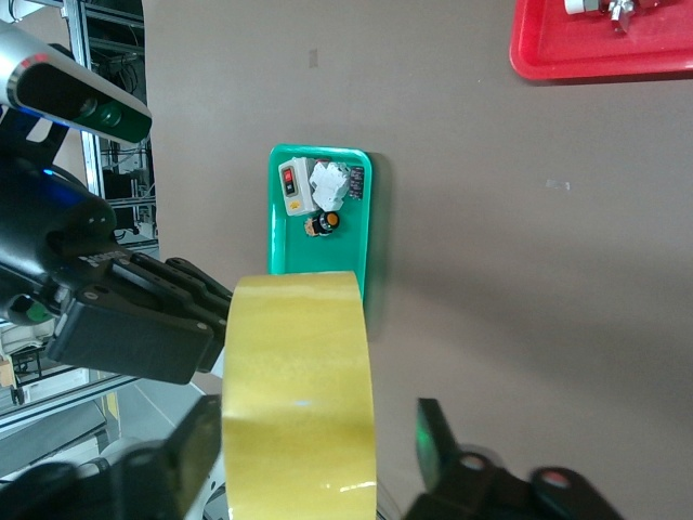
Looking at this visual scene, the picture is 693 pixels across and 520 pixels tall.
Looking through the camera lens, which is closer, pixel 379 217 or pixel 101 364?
pixel 101 364

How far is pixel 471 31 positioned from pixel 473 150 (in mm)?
152

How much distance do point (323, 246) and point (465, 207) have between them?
0.970ft

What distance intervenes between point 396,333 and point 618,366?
329 mm

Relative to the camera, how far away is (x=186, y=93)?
1054 millimetres

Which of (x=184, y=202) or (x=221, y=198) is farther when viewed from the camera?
(x=184, y=202)

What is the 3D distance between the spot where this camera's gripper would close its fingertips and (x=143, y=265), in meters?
0.122

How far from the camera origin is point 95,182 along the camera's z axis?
1.719m

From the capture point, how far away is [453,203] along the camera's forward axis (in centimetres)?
60.9

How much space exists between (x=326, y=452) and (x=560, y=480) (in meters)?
0.069

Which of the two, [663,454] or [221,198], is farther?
[221,198]

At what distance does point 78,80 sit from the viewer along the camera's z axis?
0.157m

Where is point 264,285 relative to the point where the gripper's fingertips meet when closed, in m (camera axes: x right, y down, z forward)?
(-0.023, -0.050, 0.006)

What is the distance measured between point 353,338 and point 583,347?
48.0 centimetres

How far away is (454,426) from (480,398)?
0.254ft

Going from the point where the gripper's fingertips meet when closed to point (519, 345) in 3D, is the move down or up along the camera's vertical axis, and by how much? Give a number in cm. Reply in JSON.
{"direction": "down", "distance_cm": 5.5}

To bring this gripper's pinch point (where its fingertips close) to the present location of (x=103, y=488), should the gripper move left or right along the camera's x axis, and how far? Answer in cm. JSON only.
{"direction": "left", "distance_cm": 5.2}

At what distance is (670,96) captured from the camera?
0.423m

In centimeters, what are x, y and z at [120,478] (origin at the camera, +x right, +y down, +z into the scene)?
(-5.7, 5.4, 10.4)

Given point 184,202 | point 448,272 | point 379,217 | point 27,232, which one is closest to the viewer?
point 27,232

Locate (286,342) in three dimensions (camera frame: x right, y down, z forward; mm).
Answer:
(-22, 28, 146)

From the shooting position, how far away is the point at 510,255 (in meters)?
0.564

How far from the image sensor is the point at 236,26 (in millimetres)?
875

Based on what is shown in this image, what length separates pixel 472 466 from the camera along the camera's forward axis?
108 mm

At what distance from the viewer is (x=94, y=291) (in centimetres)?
18.0

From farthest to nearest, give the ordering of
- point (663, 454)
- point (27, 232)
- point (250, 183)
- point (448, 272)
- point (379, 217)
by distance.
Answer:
1. point (250, 183)
2. point (379, 217)
3. point (448, 272)
4. point (663, 454)
5. point (27, 232)

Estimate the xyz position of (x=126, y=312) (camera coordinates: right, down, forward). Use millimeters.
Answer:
(-97, 22, 181)
